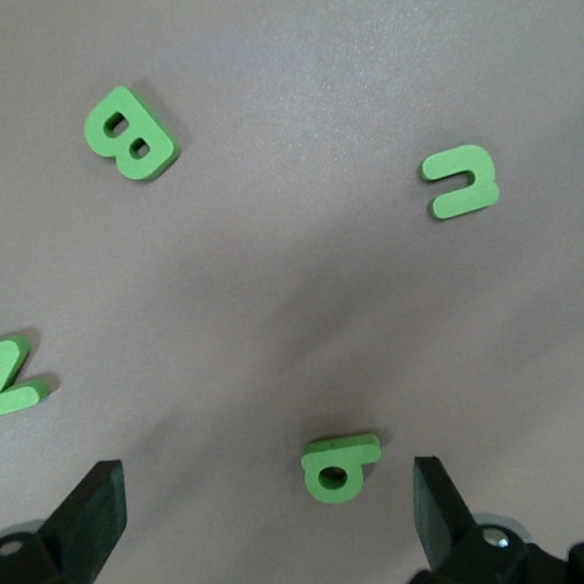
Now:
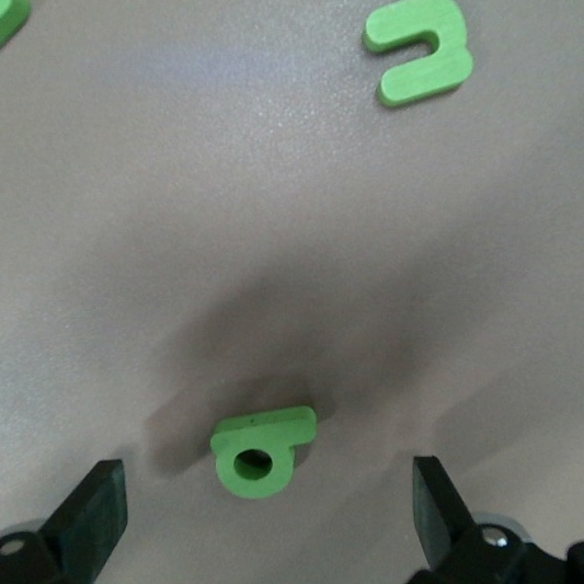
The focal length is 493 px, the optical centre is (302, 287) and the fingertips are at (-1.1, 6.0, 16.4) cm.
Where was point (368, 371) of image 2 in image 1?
[421, 408]
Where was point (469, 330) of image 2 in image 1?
[497, 379]
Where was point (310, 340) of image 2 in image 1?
[376, 385]
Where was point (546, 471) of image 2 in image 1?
[553, 486]
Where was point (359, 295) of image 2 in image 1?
[413, 351]
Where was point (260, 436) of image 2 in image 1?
[338, 456]
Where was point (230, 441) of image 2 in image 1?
[316, 460]
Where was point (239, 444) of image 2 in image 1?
[322, 463]
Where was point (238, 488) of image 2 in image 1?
[320, 495]
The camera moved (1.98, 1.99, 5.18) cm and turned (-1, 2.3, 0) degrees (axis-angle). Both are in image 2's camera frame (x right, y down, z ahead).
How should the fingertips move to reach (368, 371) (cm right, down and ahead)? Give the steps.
In image 1: (421, 408)
Lens distortion: small
Without the rotation = (421, 408) rotated by (1, -2.3, 0) degrees = (400, 398)
Disparity in x = 400 − 368 = 32 px
Pixels from centre = 400 − 302 = 98 px
Depth = (focal length × move right − pixels from centre × move ahead) ÷ disparity = (493 × 1.98 − 98 × 5.18) ÷ 32 = (976.14 − 507.64) ÷ 32 = 468.5 ÷ 32 = 14.6 cm
Right of the camera = (x − centre x) × depth ÷ focal length = (368 − 302) × 14.6 ÷ 493 = 2.0 cm
Down from the camera = (y − centre y) × depth ÷ focal length = (371 − 287) × 14.6 ÷ 493 = 2.5 cm
Offset = (right, down, depth) − fingertips = (2.0, 2.5, 14.6) − (-1.1, 6.0, 16.4) = (3.1, -3.5, -1.8) cm
Between the fingers? no
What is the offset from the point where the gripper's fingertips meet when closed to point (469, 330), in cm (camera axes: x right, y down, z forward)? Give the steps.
In image 1: (497, 379)
Lens distortion: small
Without the rotation = (497, 379) rotated by (1, -2.3, 0) degrees = (474, 369)
Disparity in y = 369 − 330 = 39 px
Pixels from centre = 369 − 287 = 82 px
Depth = (focal length × move down − pixels from centre × move ahead) ÷ disparity = (493 × 1.99 − 82 × 5.18) ÷ 39 = (981.07 − 424.76) ÷ 39 = 556.31 ÷ 39 = 14.3 cm
Right of the camera = (x − centre x) × depth ÷ focal length = (469 − 302) × 14.3 ÷ 493 = 4.8 cm
Down from the camera = (y − centre y) × depth ÷ focal length = (330 − 287) × 14.3 ÷ 493 = 1.2 cm
Offset = (right, down, depth) − fingertips = (4.8, 1.2, 14.3) − (-1.1, 6.0, 16.4) = (5.9, -4.8, -2.1) cm
Between the fingers? no
